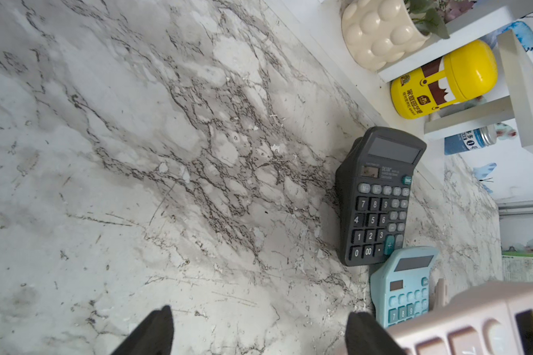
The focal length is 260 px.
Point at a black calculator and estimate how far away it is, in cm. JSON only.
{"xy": [376, 171], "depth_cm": 29.8}
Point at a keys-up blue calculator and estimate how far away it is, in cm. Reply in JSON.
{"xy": [399, 283], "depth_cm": 33.7}
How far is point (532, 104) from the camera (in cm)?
34.1
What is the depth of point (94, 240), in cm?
17.5
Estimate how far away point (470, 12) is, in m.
0.323
